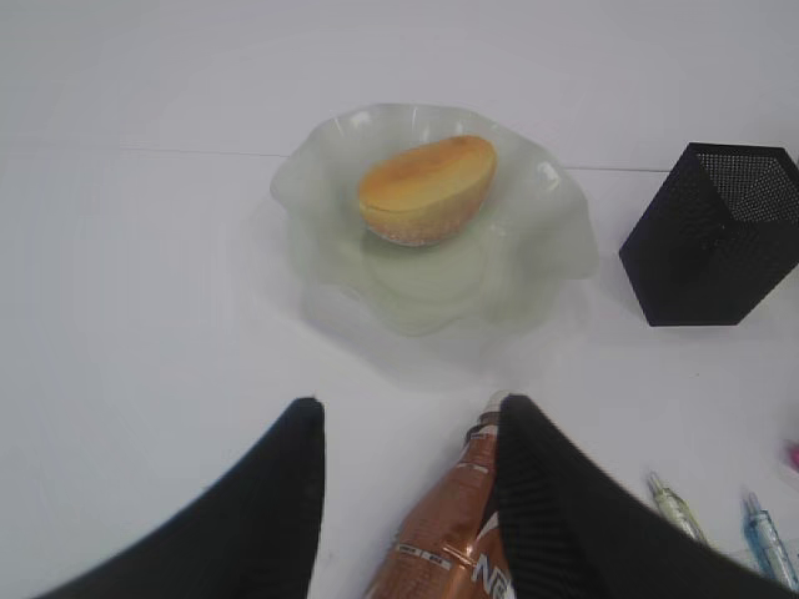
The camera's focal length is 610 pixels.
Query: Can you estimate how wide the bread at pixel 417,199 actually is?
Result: 6.4 centimetres
